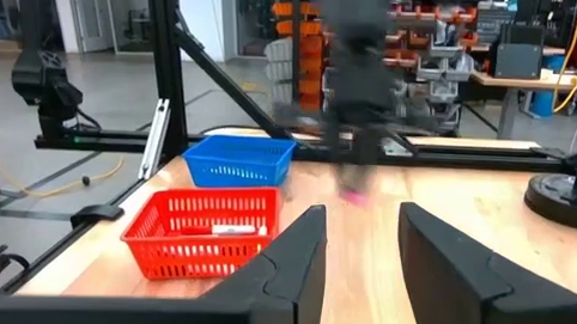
### Is the point at (2, 11) or the point at (313, 36) the nearer one?
The point at (313, 36)

### What's the z-distance of the point at (128, 20) from the camera? [feet] Don't use digits.
Eighteen feet

### What depth would a depth sensor at the camera report for the point at (12, 189)? [feet] Don't use digits.
Eight feet

